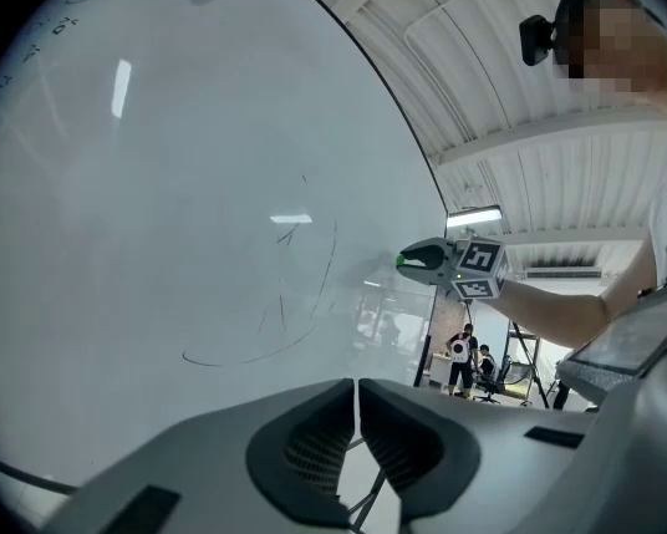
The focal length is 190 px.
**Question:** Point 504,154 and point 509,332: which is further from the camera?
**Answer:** The more distant is point 509,332.

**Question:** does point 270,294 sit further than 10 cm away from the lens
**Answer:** Yep

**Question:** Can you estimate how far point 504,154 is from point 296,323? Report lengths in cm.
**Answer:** Around 239.1 cm.

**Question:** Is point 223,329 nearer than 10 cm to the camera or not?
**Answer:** Nope

